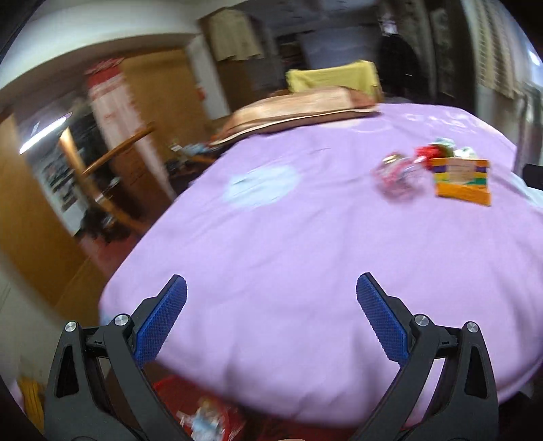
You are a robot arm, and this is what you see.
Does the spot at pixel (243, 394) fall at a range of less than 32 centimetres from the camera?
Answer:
Yes
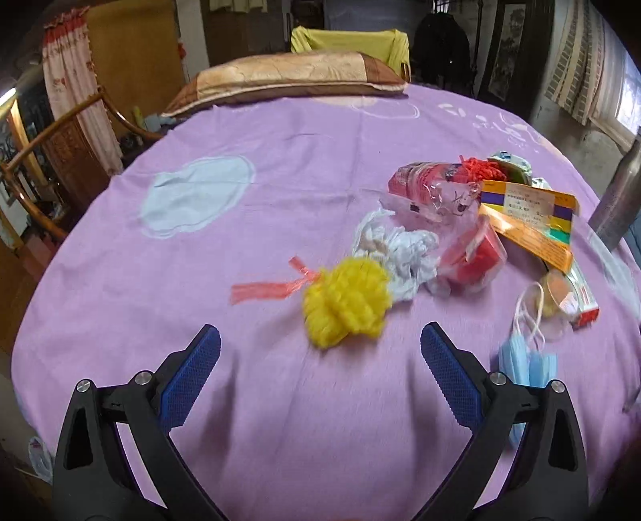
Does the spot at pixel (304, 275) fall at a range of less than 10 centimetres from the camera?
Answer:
No
